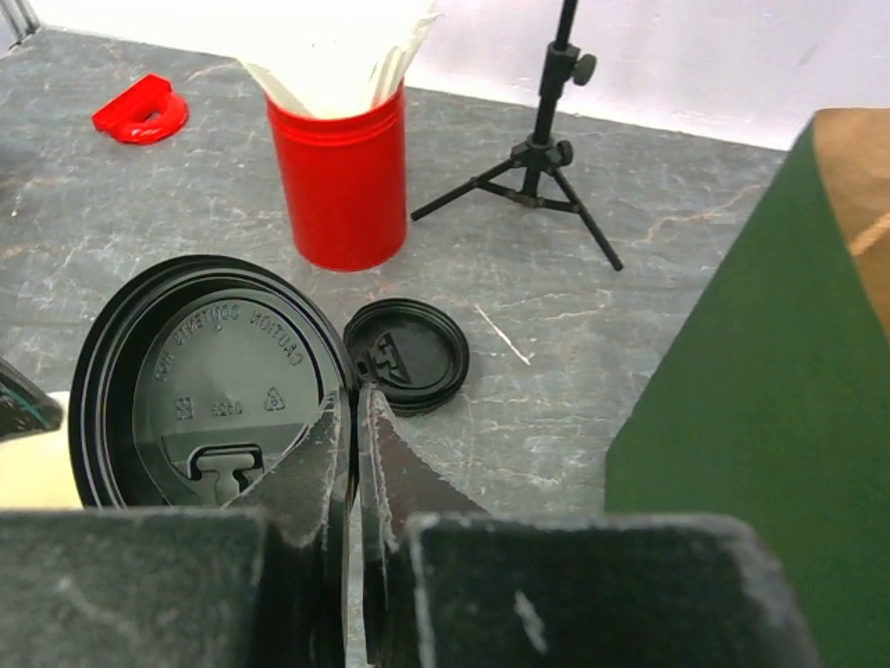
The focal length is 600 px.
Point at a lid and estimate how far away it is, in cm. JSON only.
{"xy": [403, 340], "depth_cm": 45.9}
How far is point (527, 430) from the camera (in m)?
0.429
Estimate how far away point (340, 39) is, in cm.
39.7
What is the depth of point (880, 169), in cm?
20.5
